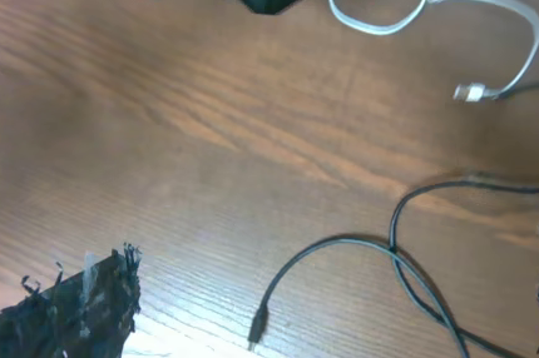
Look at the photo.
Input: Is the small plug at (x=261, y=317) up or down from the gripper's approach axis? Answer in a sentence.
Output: In gripper coordinates, pointing straight at the small plug at (x=261, y=317) requires the gripper to move down.
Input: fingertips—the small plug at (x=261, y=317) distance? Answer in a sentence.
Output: The small plug at (x=261, y=317) sits 28.6 cm from the gripper's fingertips.
